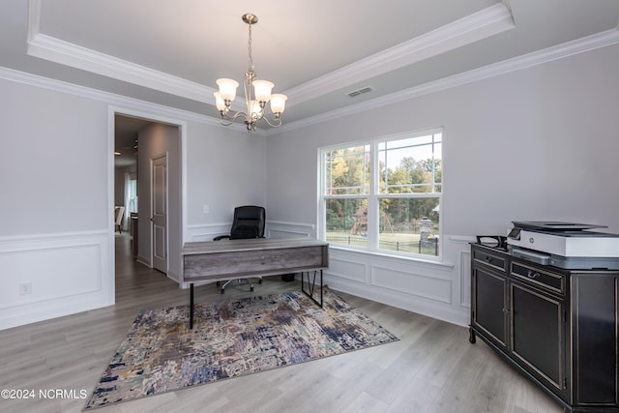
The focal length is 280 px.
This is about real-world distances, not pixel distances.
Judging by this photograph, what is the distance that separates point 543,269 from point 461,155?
1.43 metres

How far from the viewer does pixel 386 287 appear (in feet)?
11.2

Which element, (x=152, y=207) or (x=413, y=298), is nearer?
(x=413, y=298)

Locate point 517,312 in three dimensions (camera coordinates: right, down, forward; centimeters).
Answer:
(146, 75, 195)

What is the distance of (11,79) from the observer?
273 centimetres

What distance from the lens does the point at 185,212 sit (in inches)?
160

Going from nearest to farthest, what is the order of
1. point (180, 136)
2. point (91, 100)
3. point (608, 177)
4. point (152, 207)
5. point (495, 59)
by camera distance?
point (608, 177)
point (495, 59)
point (91, 100)
point (180, 136)
point (152, 207)

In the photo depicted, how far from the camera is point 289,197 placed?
4602mm

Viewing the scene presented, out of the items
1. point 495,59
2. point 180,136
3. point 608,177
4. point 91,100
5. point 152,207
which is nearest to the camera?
point 608,177

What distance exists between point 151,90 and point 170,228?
212 centimetres

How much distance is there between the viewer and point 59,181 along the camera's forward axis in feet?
9.84

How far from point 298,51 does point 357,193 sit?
1.91 meters

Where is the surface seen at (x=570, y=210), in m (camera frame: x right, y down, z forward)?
(2.11, 0.03, 2.25)

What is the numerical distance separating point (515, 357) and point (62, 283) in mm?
4303

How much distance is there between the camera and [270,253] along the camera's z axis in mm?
2996

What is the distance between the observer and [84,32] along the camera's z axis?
7.75 feet

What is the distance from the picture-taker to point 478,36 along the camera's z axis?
7.15 ft

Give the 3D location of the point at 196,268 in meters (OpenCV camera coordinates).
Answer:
(-1.07, 0.59, 2.64)

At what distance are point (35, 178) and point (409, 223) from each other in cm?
407

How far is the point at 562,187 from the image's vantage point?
2.29 meters

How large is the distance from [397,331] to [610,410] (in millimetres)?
1413
